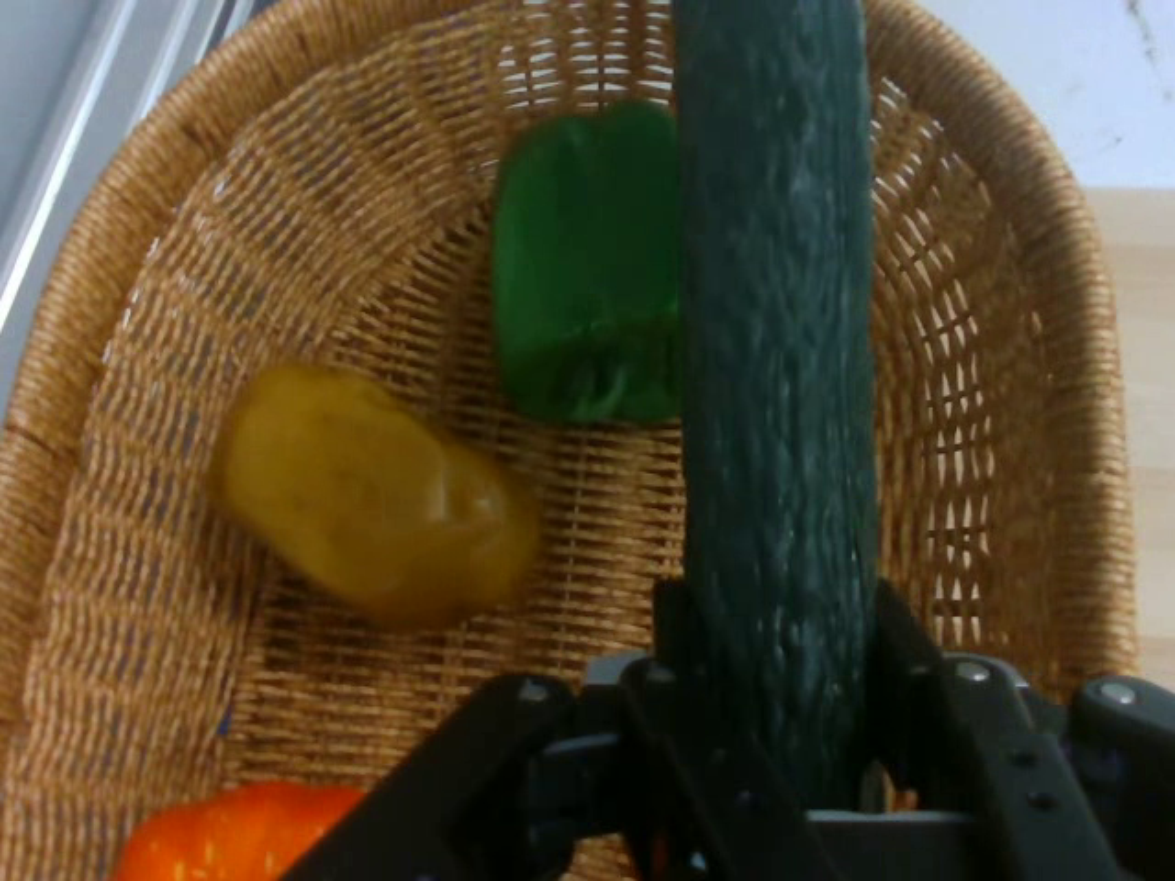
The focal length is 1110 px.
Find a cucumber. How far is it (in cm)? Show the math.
Pixel: (777, 366)
Edges: (686, 403), (873, 399)
Span in the image = √((873 - 686)² + (403 - 399)²) = 187 px
Physical span ≈ 2.6 cm
Distance = focal length · physical span / span in the image = 1110 · 2.6 / 187 = 15.4 cm
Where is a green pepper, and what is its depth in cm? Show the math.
Pixel: (577, 268)
Edges: (585, 116), (585, 424)
Span in the image = 424 - 116 = 308 px
Physical span ≈ 8.3 cm
Distance = focal length · physical span / span in the image = 1110 · 8.3 / 308 = 29.9 cm
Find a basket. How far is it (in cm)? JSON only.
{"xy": [221, 241], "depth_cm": 32.0}
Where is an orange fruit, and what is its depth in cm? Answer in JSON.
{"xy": [228, 836], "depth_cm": 25.8}
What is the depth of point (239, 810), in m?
0.263
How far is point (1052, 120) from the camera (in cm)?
36.1
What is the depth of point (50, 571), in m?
0.274
